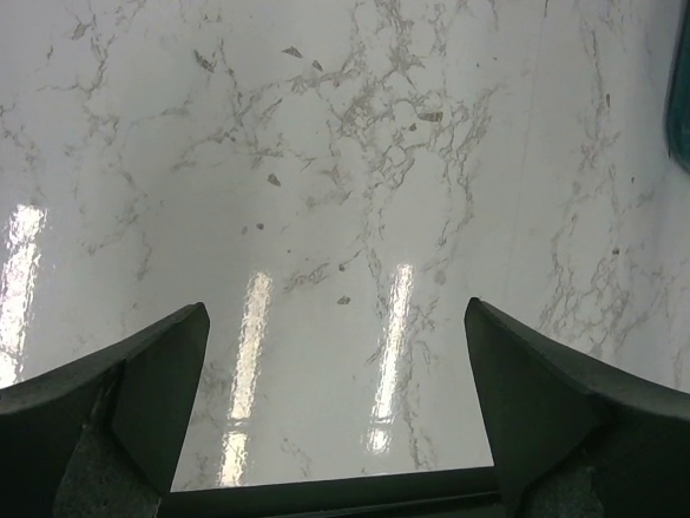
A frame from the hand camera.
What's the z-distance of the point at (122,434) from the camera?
8.9 cm

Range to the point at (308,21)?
32.6 cm

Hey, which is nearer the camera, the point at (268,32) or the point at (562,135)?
The point at (268,32)

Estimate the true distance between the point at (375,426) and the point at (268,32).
30.7 cm

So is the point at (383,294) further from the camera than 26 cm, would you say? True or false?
True

